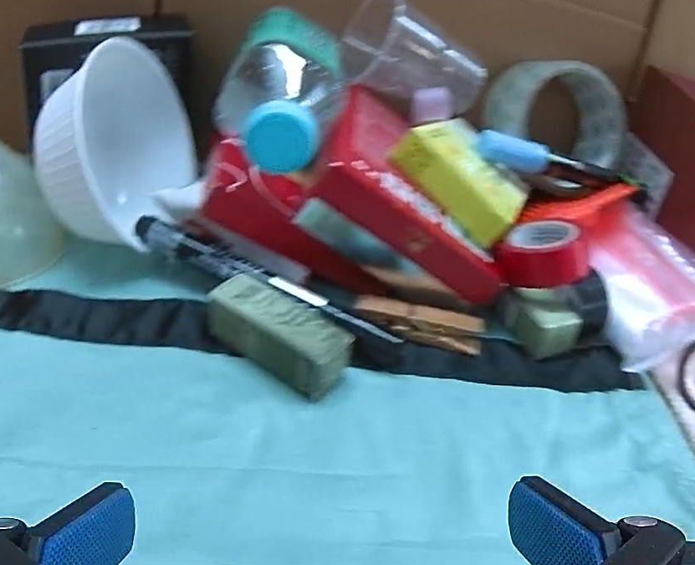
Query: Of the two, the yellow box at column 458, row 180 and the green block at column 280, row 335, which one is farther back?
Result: The yellow box is further.
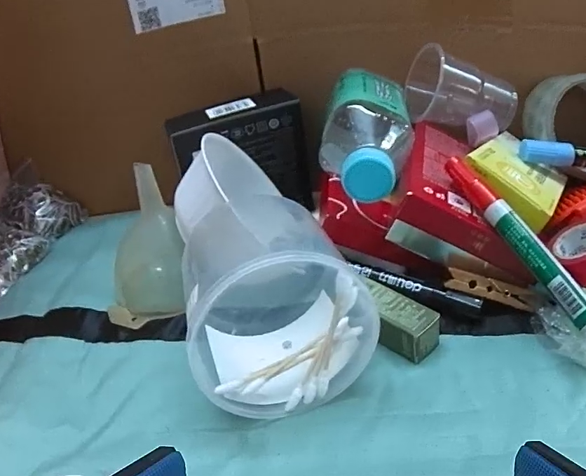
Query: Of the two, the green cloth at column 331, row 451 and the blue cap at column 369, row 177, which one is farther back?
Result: The blue cap is further.
